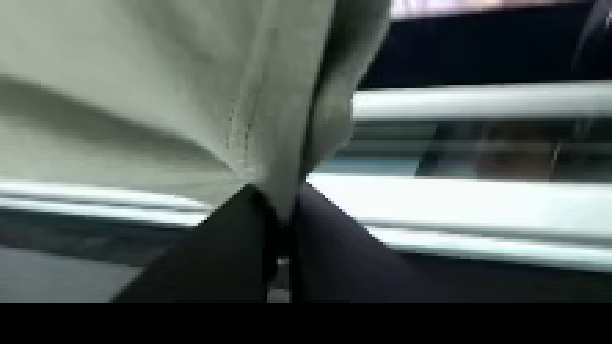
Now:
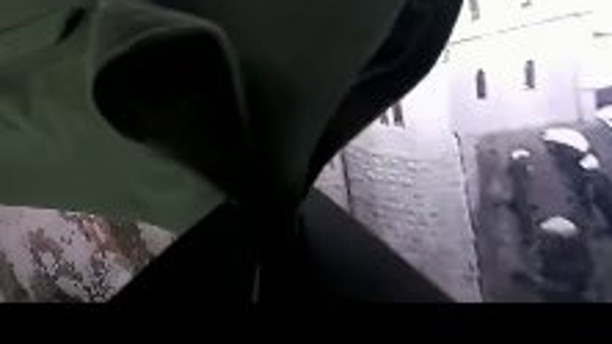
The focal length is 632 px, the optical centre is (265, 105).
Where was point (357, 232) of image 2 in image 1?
on the gripper
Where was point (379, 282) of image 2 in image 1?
on the gripper
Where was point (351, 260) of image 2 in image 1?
on the gripper
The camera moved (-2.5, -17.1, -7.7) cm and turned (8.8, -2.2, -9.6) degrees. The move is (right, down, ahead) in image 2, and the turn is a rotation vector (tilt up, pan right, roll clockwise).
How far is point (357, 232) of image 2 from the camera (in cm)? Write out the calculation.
In image 1: it moves with the camera, so can't triangulate
Depth ≈ 12.3 cm
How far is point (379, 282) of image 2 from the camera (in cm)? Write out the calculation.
In image 1: it moves with the camera, so can't triangulate
Depth ≈ 10.3 cm
